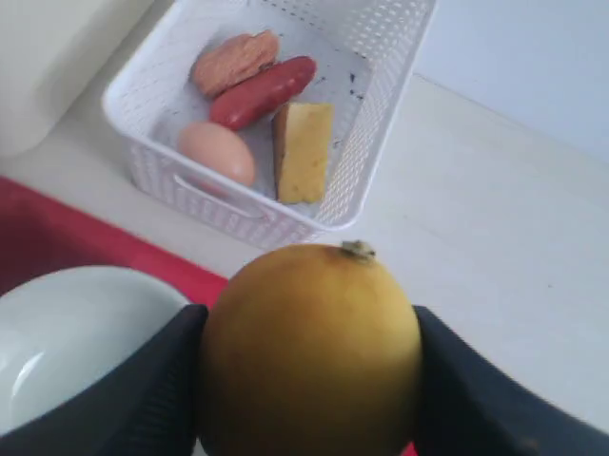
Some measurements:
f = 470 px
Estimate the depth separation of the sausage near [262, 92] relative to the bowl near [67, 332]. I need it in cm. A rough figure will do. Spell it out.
eight centimetres
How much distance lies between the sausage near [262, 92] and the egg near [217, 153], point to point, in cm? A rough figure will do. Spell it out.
seven centimetres
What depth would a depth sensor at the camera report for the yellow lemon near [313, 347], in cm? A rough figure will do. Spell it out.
nine centimetres
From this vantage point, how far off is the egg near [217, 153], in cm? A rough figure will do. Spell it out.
twenty-nine centimetres
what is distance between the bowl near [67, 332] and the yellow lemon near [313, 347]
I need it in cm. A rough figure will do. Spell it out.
twenty-two centimetres
